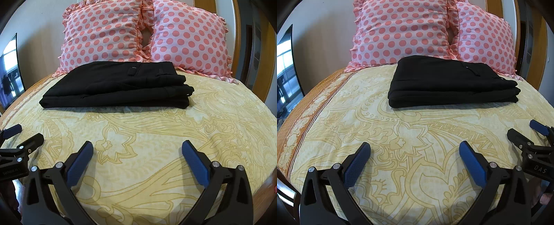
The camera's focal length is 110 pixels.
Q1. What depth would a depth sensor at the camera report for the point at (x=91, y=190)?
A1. 7.1 cm

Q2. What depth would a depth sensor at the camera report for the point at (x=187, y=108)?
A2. 16.8 cm

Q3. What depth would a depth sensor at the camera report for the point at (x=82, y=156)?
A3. 8.1 cm

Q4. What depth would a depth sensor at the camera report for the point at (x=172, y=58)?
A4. 35.8 cm

